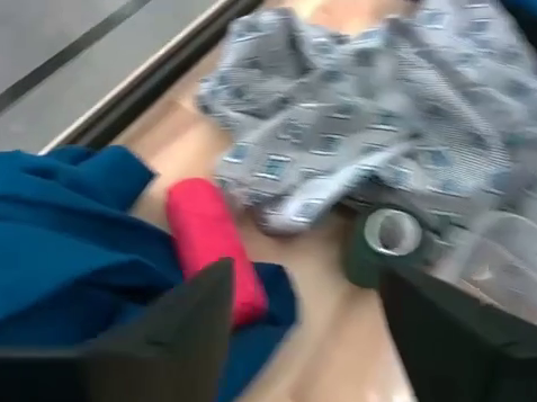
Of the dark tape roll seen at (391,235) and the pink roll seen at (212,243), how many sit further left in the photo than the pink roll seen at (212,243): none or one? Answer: none
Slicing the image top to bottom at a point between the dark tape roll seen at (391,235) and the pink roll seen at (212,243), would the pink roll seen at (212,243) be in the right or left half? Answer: left
